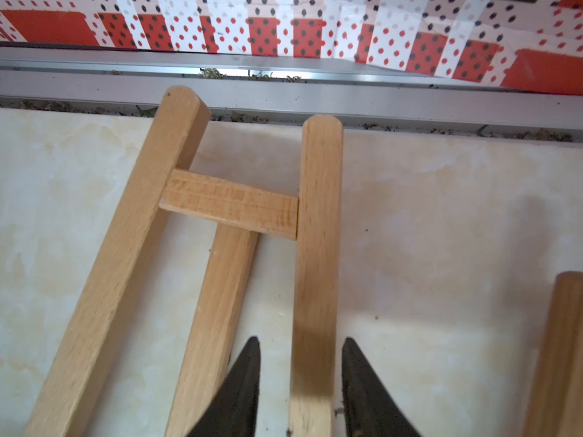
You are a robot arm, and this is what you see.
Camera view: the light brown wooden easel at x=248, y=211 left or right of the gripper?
left
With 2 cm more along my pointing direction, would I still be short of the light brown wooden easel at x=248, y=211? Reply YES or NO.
YES
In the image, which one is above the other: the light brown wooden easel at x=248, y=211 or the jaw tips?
the light brown wooden easel at x=248, y=211
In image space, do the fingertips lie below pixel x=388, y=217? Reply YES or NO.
YES
